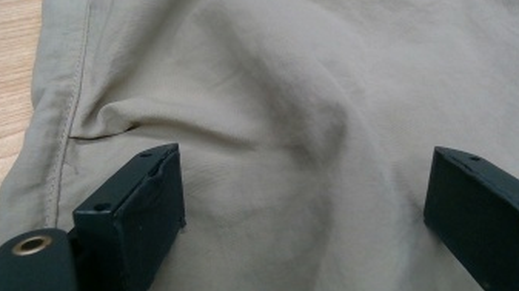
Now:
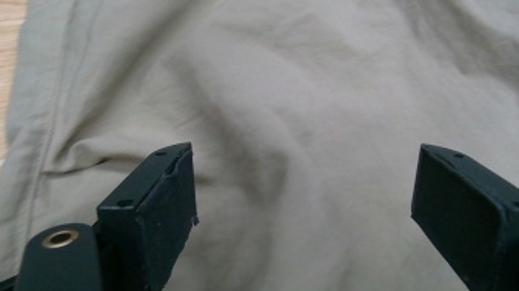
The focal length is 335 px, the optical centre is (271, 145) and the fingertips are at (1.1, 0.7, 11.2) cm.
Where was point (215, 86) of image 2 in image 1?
[254, 37]
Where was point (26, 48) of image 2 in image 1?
[51, 10]
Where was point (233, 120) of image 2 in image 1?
[277, 72]
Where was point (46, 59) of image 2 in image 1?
[71, 19]
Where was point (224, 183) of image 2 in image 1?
[267, 147]
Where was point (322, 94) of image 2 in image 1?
[373, 49]
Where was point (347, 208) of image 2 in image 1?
[411, 174]
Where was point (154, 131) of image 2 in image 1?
[188, 93]
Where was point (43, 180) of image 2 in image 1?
[72, 146]
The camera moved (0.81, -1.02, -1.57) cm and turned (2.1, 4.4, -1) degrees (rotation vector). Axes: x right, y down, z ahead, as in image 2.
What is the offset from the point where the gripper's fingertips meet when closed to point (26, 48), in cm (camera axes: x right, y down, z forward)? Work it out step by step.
Match in image 1: (51, 10)
Lens distortion: small
Corrected for the turn = (51, 10) rotated by (-2.1, -4.4, 1) degrees = (18, 13)
Parallax in y = 13 - 48 = -35 px
Pixels from centre = 13 - 145 = -132 px
Depth = (focal length * move down - pixels from centre * move ahead) / parallax = (335 * (-1.02) - (-132) * (-1.57)) / (-35) = (-341.7 - 207.24) / (-35) = -548.94 / (-35) = 15.7 cm
Right of the camera = (x - centre x) * depth / focal length = (26 - 271) * 15.7 / 335 = -11.5 cm
Down from the camera = (y - centre y) * depth / focal length = (48 - 145) * 15.7 / 335 = -4.5 cm
Offset = (right, down, depth) - fingertips = (-11.5, -4.5, 15.7) - (1.1, 0.7, 11.2) = (-12.6, -5.2, 4.5) cm
Between the fingers? no
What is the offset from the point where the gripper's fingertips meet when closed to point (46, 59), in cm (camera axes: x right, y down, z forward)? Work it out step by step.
Match in image 1: (71, 19)
Lens distortion: small
Corrected for the turn = (71, 19) rotated by (-2.1, -4.4, 1) degrees = (40, 23)
Parallax in y = 23 - 59 = -36 px
Pixels from centre = 23 - 145 = -122 px
Depth = (focal length * move down - pixels from centre * move ahead) / parallax = (335 * (-1.02) - (-122) * (-1.57)) / (-36) = (-341.7 - 191.54) / (-36) = -533.24 / (-36) = 14.8 cm
Right of the camera = (x - centre x) * depth / focal length = (46 - 271) * 14.8 / 335 = -9.9 cm
Down from the camera = (y - centre y) * depth / focal length = (59 - 145) * 14.8 / 335 = -3.8 cm
Offset = (right, down, depth) - fingertips = (-9.9, -3.8, 14.8) - (1.1, 0.7, 11.2) = (-11.0, -4.5, 3.6) cm
Between the fingers? no
